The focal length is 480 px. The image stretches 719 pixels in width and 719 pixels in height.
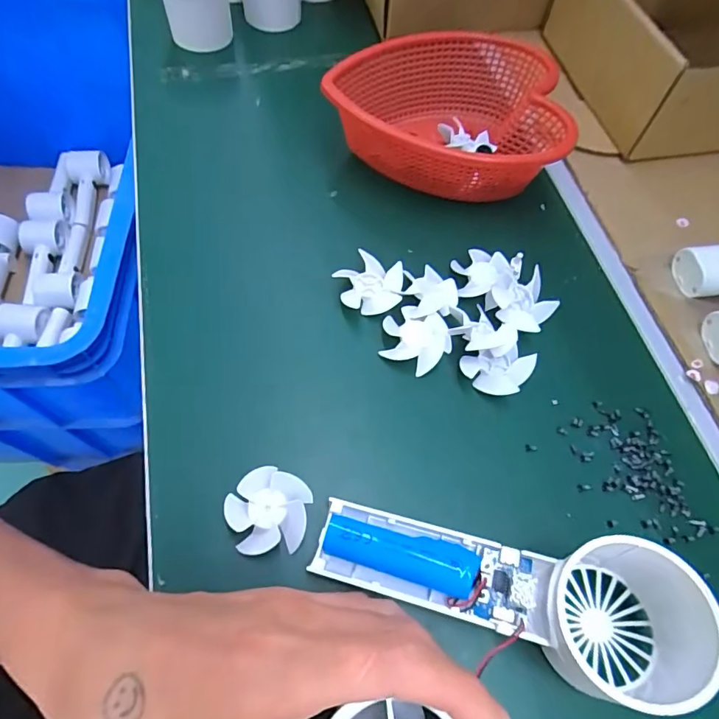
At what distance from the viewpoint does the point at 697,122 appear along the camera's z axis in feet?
1.046

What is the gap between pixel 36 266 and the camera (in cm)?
73.6

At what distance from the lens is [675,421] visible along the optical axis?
0.896ft

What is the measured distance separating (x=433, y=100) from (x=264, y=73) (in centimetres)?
14.1

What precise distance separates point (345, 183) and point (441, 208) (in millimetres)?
71

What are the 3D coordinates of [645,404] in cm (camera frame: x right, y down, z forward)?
(16.5, 2.6, 27.6)

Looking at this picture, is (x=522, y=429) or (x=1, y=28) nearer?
(x=522, y=429)

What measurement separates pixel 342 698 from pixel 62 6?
814 mm

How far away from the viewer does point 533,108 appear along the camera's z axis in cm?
31.7

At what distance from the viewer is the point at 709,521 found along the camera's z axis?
0.809 ft

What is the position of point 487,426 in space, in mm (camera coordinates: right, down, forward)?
(71, 37, 267)

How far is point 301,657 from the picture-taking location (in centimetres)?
14.8

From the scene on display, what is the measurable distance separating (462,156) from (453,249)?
0.057 metres

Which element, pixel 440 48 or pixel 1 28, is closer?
pixel 440 48

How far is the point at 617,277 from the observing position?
1.036ft

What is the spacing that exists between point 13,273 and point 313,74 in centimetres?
63.4

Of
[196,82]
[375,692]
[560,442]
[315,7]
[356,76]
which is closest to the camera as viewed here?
[375,692]

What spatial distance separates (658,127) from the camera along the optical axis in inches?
12.94

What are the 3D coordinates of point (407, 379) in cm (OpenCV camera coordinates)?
(2.8, 1.1, 27.7)

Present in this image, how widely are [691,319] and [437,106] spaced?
0.243 meters

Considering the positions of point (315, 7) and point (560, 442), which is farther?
point (315, 7)

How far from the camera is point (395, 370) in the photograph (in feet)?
0.911

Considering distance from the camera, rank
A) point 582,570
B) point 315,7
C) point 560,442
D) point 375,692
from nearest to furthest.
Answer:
point 375,692
point 582,570
point 560,442
point 315,7
